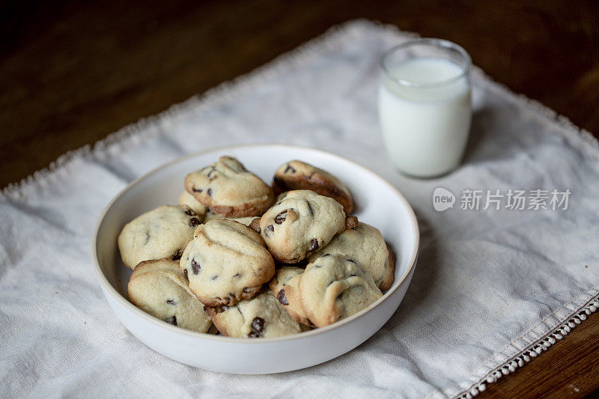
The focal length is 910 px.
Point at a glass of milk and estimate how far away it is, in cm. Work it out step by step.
Position in the image: (425, 105)
Edges: (425, 39), (425, 177)
Size in the image = 177 − 39 = 138 px
Real size ≈ 10.5 cm
Depth = focal length × real size ÷ size in the image = 910 × 10.5 ÷ 138 = 69.2 cm
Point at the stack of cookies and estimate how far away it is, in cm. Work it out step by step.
Position in the image: (255, 253)
Edges: (120, 255), (390, 251)
Size in the image = √((390 − 120)² + (255 − 251)²) = 270 px
Real size ≈ 16.0 cm
Depth = focal length × real size ÷ size in the image = 910 × 16.0 ÷ 270 = 53.9 cm
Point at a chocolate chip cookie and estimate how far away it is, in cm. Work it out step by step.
Position in the image: (226, 263)
Edges: (180, 260), (274, 266)
Size in the image = √((274 − 180)² + (266 − 260)²) = 94 px
Real size ≈ 5.4 cm
Depth = focal length × real size ÷ size in the image = 910 × 5.4 ÷ 94 = 52.3 cm
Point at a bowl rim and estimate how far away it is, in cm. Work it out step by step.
Position in the image: (246, 340)
Edges: (93, 260), (419, 244)
Size in the image = √((419 − 93)² + (260 − 244)²) = 326 px
Real size ≈ 18.9 cm
Depth = focal length × real size ÷ size in the image = 910 × 18.9 ÷ 326 = 52.8 cm
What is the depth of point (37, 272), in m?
0.627
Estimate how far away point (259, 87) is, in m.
0.818
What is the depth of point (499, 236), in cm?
64.2
